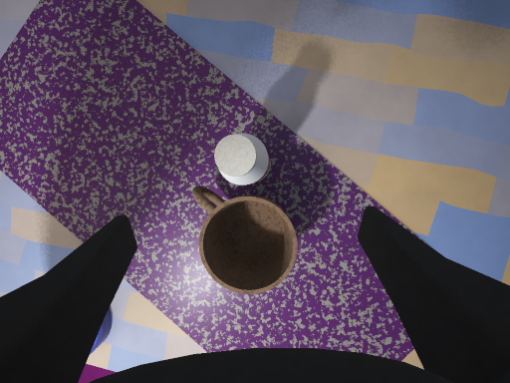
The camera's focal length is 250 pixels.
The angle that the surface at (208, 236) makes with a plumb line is 3°.
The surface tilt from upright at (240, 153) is 90°.
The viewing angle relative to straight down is 6°.
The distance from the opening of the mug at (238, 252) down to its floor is 72 mm.
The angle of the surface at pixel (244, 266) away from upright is 6°.
